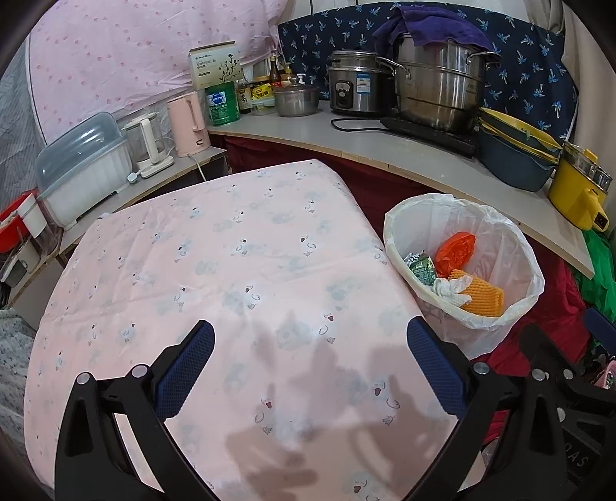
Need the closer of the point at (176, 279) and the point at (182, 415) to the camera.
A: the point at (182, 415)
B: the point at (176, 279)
A: the point at (182, 415)
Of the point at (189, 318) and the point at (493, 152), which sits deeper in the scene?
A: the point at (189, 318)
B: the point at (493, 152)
B: the point at (493, 152)
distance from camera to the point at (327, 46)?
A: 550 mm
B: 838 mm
B: 838 mm
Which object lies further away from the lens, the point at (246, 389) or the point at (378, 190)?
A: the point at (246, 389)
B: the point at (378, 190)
B: the point at (378, 190)
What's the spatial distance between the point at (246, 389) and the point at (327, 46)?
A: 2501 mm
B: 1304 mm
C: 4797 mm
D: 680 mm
B: 1304 mm
